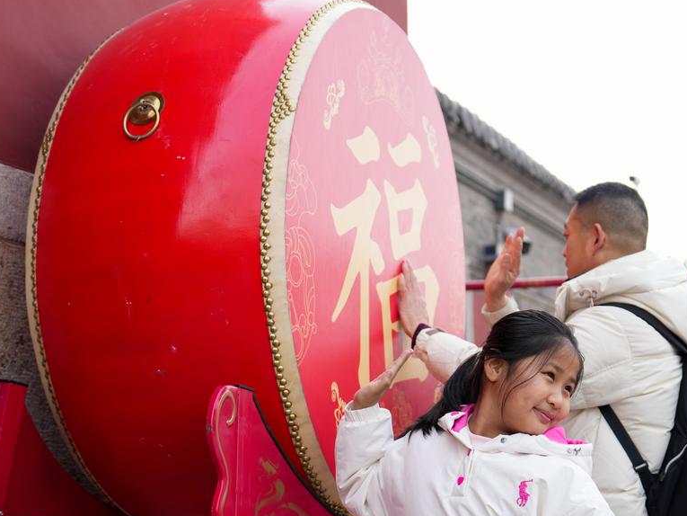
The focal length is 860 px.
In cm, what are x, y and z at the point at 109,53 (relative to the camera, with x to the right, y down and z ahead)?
(-47, -41, 174)

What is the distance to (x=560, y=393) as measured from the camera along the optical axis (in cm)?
144

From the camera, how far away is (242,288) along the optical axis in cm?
146

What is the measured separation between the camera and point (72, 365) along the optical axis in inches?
60.9

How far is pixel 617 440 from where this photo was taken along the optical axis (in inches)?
69.2

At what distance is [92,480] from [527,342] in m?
0.86

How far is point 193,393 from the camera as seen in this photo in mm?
1475

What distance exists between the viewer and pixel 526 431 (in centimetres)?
141

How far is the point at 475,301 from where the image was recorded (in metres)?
6.77

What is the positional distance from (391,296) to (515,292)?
21.6 ft

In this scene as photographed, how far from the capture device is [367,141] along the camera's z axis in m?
1.88

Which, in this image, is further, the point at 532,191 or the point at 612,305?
the point at 532,191

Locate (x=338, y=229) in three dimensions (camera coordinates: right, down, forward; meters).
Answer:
(-0.01, -0.06, 1.68)

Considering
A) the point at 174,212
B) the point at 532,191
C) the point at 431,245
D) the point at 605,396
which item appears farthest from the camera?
the point at 532,191

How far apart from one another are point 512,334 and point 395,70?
0.88 meters

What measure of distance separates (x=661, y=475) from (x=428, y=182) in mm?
910

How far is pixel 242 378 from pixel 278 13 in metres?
0.75

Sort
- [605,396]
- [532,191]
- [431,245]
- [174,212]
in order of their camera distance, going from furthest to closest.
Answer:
1. [532,191]
2. [431,245]
3. [605,396]
4. [174,212]

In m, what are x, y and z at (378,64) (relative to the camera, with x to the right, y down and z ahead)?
(0.08, -0.45, 2.00)

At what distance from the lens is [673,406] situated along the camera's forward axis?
180 cm

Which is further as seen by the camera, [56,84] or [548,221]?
[548,221]

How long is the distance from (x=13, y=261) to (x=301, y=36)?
753mm

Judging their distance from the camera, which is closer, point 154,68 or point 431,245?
point 154,68
